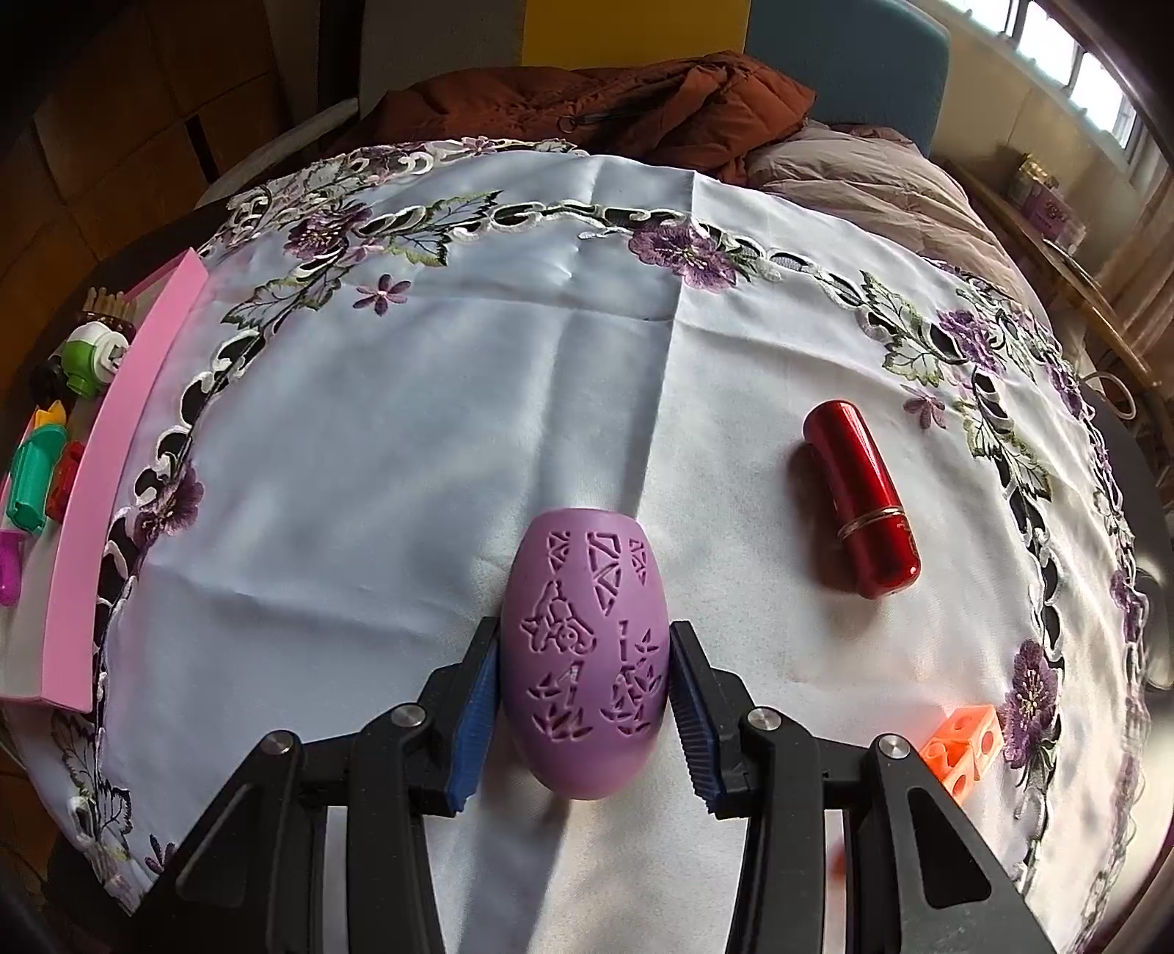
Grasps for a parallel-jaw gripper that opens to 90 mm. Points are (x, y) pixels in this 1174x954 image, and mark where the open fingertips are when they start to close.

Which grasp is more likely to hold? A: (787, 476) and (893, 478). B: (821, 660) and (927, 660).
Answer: A

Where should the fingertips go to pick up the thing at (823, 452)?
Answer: [[790, 402], [881, 625]]

